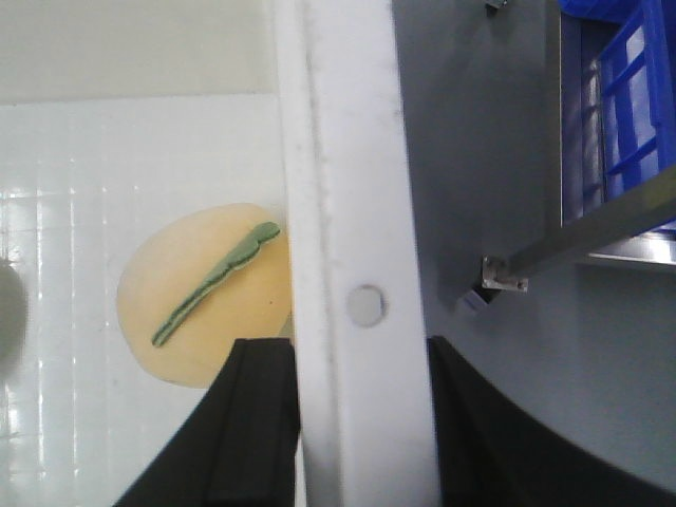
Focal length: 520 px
is point [134, 308] more distant from the lens than point [345, 450]
Reply YES or NO. YES.
Depth of point [457, 183] minus depth of point [166, 263]? [cm] Round it. Number only. 91
distance camera point [298, 336]
[cm] Round it. Number only. 9
Distance of point [256, 228] from the lens? [cm] Round it. Number only. 26
What distance is point [34, 107] from the camera at? [cm] Round it. Number only. 30
Distance from point [298, 336] to point [134, 308]? [cm] Round it. Number only. 20
